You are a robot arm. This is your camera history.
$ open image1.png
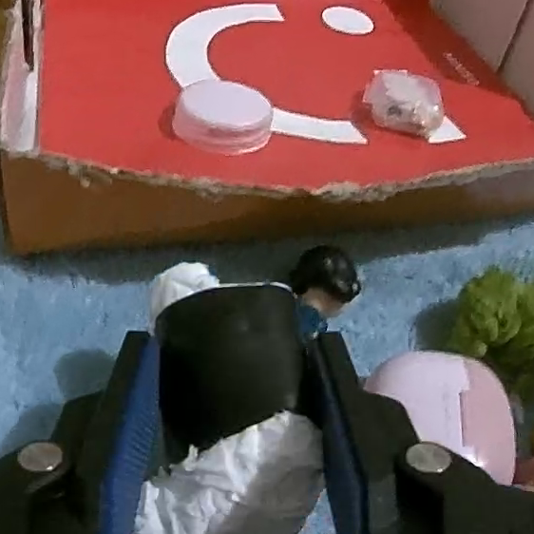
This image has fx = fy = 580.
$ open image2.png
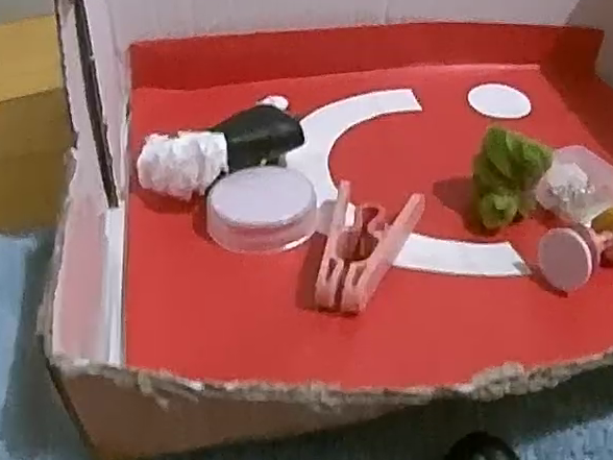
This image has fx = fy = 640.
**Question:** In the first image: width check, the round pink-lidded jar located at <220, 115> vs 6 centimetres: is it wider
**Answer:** no

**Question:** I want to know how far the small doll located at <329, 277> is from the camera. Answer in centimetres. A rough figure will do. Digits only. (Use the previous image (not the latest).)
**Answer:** 18

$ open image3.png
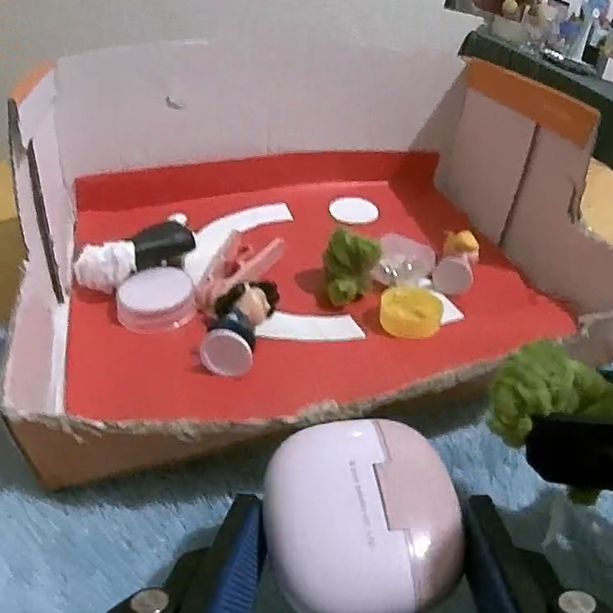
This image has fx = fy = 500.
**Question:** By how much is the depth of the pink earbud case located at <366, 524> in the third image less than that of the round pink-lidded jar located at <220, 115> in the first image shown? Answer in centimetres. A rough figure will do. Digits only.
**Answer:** 12

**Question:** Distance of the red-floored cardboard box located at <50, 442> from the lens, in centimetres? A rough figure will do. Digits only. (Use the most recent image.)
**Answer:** 13

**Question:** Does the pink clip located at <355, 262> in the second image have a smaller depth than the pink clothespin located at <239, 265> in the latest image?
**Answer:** yes

